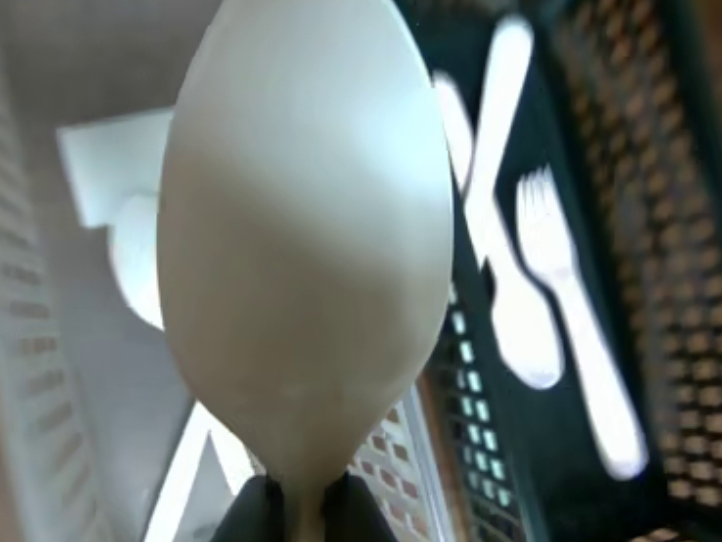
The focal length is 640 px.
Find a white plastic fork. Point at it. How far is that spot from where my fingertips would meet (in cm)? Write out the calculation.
Where the fingertips would meet: pixel (290, 509), depth ~ 9.5 cm
White plastic fork: pixel (546, 241), depth ~ 31.1 cm
Forward = object depth - fingertip depth = 31.1 - 9.5 = 21.6 cm
Right of the fingertips ~ 12.3 cm
Down from the fingertips ~ -5.5 cm
Total distance = sqrt(forward**2 + right**2 + down**2) = sqrt(21.6**2 + 12.3**2 + (-5.5)**2) = 25.5 cm
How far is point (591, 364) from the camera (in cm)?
31.0
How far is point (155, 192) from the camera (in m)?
0.28
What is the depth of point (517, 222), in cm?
30.9
